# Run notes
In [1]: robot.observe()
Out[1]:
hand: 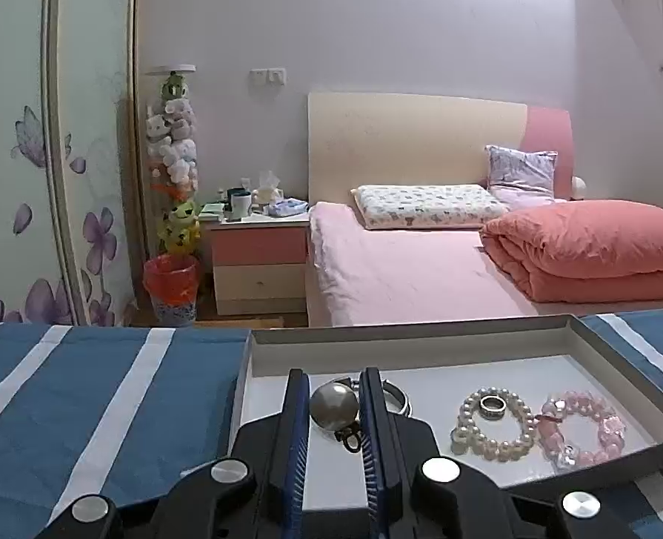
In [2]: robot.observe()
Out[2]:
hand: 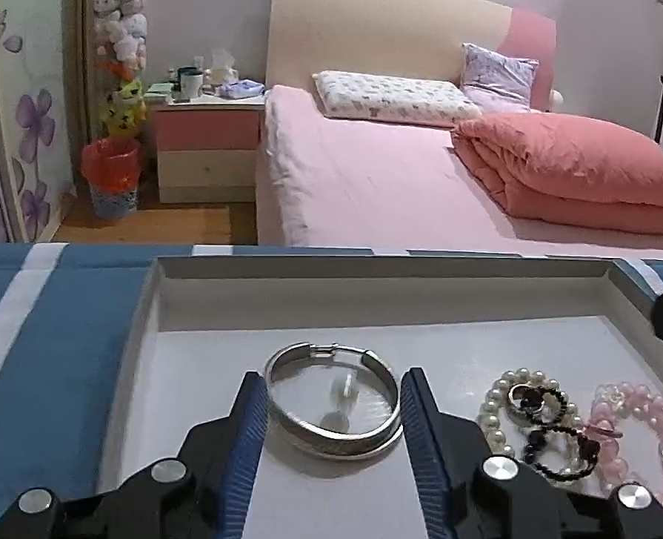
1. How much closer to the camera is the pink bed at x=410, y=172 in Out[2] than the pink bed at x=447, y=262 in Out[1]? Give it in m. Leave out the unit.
0.24
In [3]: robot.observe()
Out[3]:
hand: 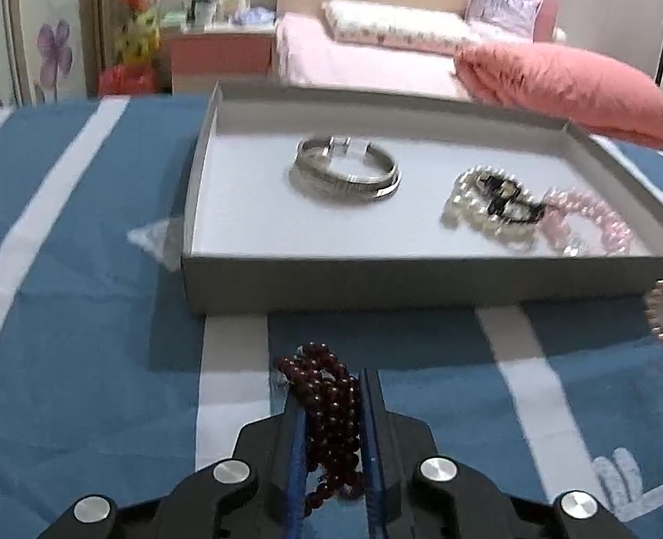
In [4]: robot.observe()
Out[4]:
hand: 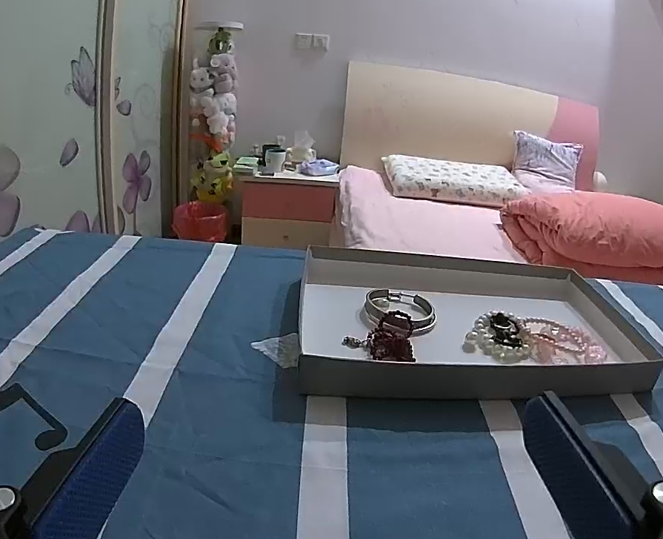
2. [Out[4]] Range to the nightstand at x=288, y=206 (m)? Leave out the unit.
2.14
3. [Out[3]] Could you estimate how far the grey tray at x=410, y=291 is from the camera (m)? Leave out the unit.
0.21
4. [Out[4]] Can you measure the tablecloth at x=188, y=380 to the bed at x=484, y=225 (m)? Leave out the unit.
1.64
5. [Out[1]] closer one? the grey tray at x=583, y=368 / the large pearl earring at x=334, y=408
large pearl earring
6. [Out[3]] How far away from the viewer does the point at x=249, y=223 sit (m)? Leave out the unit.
0.25
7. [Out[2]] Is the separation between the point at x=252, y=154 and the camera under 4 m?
yes
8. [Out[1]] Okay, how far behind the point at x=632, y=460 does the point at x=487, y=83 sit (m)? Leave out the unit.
1.99
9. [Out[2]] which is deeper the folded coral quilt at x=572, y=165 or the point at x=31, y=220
point at x=31, y=220
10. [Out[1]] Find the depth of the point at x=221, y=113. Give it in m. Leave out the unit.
2.15
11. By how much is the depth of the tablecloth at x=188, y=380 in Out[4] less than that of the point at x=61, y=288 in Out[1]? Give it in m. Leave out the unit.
1.10
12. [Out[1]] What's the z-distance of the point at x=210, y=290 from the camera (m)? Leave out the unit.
2.21
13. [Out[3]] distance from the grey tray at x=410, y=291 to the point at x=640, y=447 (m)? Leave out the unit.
0.14
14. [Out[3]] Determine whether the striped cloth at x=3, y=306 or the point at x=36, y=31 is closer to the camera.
striped cloth at x=3, y=306
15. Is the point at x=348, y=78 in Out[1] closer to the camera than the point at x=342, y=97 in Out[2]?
no
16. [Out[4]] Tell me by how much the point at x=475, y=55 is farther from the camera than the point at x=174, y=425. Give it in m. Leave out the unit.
1.90
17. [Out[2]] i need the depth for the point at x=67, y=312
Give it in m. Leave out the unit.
0.25
